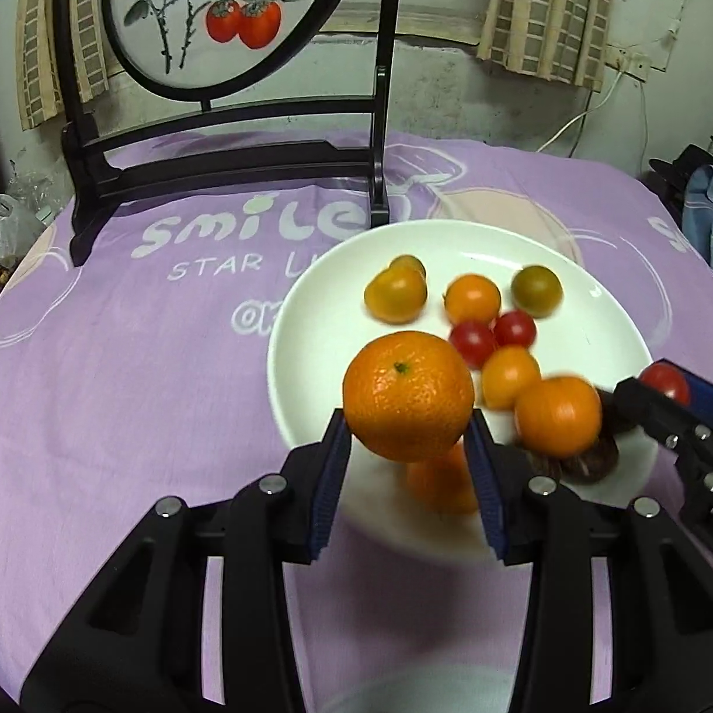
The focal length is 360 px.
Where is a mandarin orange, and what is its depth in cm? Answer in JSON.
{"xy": [409, 395], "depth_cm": 10.2}
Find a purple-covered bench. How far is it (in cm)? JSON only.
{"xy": [114, 376], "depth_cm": 19.1}
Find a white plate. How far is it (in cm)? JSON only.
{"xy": [313, 329], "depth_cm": 22.2}
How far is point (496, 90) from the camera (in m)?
0.804
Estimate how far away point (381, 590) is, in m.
0.142
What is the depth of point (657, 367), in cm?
13.6
